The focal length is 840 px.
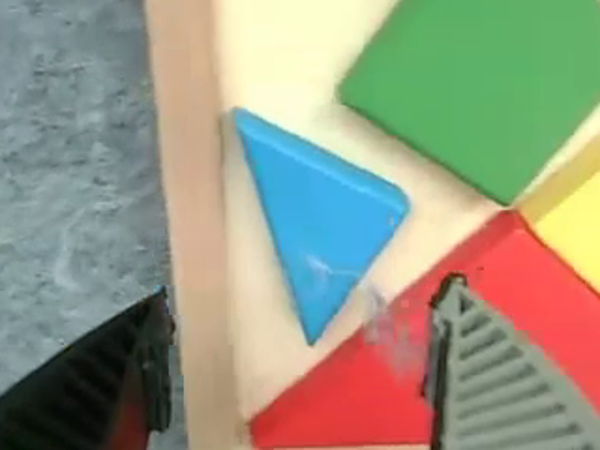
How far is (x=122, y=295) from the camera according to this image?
162mm

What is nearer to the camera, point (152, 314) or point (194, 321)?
point (152, 314)

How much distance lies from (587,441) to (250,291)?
3.03 inches

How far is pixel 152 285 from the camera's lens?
0.531 ft

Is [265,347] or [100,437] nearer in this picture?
[100,437]

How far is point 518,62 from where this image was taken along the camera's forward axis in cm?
13.6

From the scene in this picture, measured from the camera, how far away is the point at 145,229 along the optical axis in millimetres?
156

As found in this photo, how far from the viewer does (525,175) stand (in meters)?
0.145

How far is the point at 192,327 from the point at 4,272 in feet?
0.124

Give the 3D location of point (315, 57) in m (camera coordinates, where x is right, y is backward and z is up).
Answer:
(0.003, -0.142, 0.028)

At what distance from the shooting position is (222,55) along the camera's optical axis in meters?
0.140

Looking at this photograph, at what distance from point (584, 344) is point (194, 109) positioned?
0.084m

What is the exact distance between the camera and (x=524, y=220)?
0.497ft

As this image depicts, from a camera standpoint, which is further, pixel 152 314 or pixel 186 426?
pixel 186 426

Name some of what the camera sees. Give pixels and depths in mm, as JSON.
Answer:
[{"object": "tray", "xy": [177, 119], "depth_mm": 138}, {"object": "blue triangle", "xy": [319, 216], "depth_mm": 147}]

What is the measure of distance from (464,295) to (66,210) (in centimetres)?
7.3

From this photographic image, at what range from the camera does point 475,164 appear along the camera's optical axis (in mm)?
144

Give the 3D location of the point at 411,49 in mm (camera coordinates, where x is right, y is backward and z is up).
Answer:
(17, -135, 28)
